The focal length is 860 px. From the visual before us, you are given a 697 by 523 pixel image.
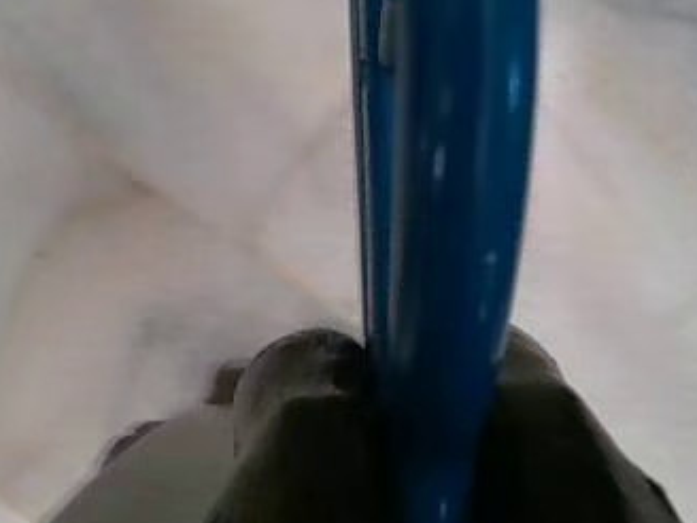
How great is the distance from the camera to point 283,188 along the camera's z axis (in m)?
0.618

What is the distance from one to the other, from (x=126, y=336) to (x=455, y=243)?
578 mm

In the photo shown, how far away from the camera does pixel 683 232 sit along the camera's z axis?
63.7 centimetres

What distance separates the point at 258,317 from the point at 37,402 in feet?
0.570

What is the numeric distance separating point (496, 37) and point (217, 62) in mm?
573

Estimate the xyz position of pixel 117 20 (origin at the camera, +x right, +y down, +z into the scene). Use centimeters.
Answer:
(-16.6, -17.4, 60.4)

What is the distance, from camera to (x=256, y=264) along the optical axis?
617 mm

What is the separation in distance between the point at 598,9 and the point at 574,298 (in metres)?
0.206

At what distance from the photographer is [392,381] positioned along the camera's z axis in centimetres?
6.8

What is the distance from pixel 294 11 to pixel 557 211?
23.6cm

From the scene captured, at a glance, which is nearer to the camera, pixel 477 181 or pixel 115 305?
pixel 477 181

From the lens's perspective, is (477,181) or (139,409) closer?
(477,181)

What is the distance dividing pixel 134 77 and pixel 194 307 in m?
0.171

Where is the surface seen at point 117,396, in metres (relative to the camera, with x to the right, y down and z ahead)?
(-0.168, 0.098, 0.612)

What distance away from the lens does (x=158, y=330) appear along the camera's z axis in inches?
24.14

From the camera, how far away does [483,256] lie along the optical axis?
0.062m

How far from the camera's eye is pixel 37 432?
60.9cm

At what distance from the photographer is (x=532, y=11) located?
0.062 metres

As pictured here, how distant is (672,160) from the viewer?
2.083 feet

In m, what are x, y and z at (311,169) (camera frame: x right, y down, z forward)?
(-0.028, -0.067, 0.619)
